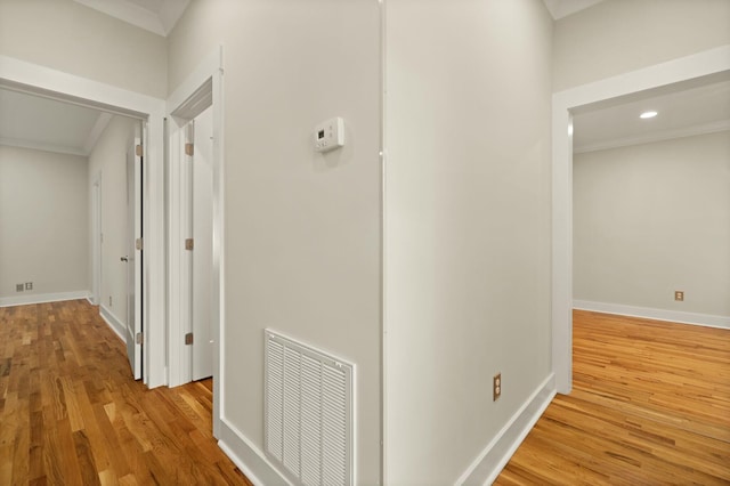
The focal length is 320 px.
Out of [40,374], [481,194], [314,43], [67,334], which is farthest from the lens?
[67,334]

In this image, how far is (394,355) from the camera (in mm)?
991

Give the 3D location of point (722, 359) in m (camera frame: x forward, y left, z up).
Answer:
(2.88, -3.17, -1.04)

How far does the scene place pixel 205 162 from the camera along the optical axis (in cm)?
247

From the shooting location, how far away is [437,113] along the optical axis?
1.18 meters

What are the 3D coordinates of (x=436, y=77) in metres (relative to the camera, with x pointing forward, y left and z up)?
(1.18, -0.26, 0.60)

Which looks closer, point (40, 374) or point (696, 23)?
point (696, 23)

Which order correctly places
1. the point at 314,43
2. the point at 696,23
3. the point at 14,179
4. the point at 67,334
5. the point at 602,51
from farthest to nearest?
the point at 14,179 → the point at 67,334 → the point at 602,51 → the point at 696,23 → the point at 314,43

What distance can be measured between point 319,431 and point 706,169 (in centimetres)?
544

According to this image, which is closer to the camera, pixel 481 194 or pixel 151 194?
pixel 481 194

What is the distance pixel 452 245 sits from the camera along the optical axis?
1.27 meters

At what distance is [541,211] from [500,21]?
1.13 meters

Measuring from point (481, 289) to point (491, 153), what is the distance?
2.11ft

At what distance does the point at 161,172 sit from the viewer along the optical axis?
2.30 m

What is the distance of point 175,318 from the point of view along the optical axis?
2.30 metres

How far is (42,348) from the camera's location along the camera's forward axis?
3.16 m

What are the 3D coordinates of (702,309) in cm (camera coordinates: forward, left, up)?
(404, -419, -83)

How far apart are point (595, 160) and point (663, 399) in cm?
378

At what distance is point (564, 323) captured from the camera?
225 cm

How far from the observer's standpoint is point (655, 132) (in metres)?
4.26

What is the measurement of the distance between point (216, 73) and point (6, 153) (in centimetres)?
576

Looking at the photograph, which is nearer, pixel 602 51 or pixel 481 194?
pixel 481 194

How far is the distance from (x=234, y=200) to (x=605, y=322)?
186 inches
